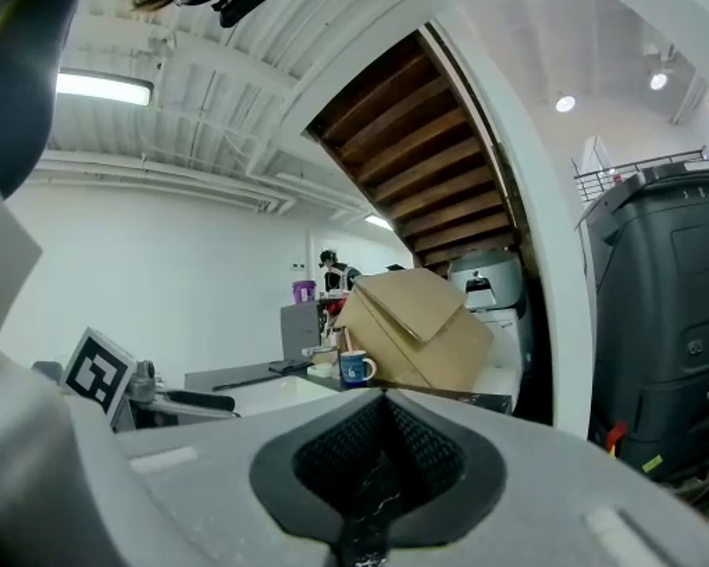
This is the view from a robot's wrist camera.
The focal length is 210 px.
**depth of the spot at (x=491, y=373)
(a) 8.6 ft (b) 2.2 ft (c) 5.5 ft (d) 3.5 ft**
(b) 2.2 ft

**Depth estimate for the large brown cardboard box located at (x=419, y=318), please.
(a) 0.9 ft (b) 1.7 ft (c) 0.2 ft (d) 0.4 ft**
(b) 1.7 ft

**Guess how far the spot at (x=292, y=229) is from the lens.
(a) 1.2 ft (b) 9.8 ft (c) 2.4 ft (d) 4.8 ft**
(b) 9.8 ft

**Next: the white handle located at (x=373, y=370) or the spot at (x=242, y=118), which is closer to the camera?
(a) the white handle located at (x=373, y=370) (b) the spot at (x=242, y=118)**
(a) the white handle located at (x=373, y=370)

**What's the depth of the spot at (x=498, y=156) in this frame?
(a) 7.2 ft (b) 14.4 ft (c) 5.1 ft (d) 10.2 ft**
(c) 5.1 ft

**Calculate the distance from the large brown cardboard box located at (x=419, y=318) to the spot at (x=491, y=373).
(a) 1.5 ft (b) 2.5 ft (c) 0.6 ft (d) 0.9 ft**
(a) 1.5 ft

**Order the spot at (x=477, y=160) and the spot at (x=241, y=313) by distance to the camera: which is closest?
(a) the spot at (x=477, y=160) (b) the spot at (x=241, y=313)**
(a) the spot at (x=477, y=160)

**Not the pixel distance, the real one: how far is the white handle located at (x=373, y=370) from the spot at (x=242, y=118)?
(a) 7.7 ft (b) 4.2 ft**
(a) 7.7 ft

